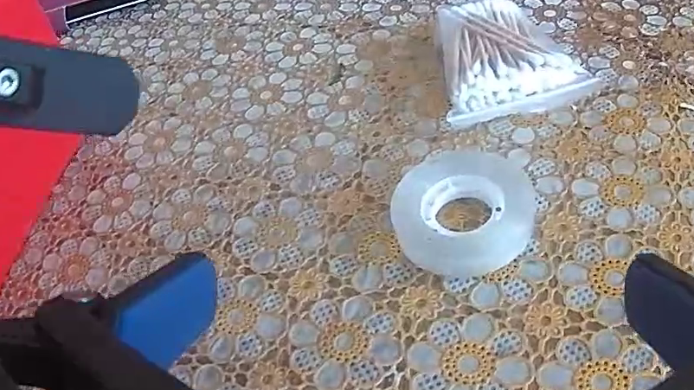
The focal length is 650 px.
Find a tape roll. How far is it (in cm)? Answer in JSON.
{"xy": [459, 175], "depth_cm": 27.9}
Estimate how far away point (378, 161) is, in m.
0.31
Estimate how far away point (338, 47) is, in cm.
38.7
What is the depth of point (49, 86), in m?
0.12
